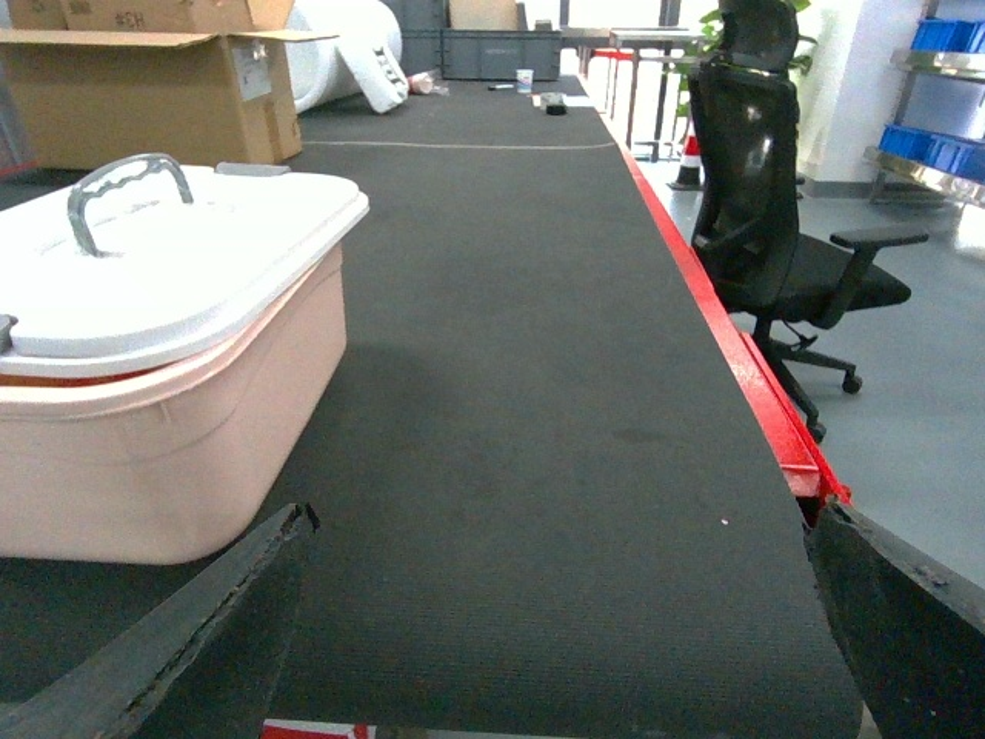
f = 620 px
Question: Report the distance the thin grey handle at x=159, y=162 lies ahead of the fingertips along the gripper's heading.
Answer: about 36.8 cm

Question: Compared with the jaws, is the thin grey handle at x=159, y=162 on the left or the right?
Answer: left

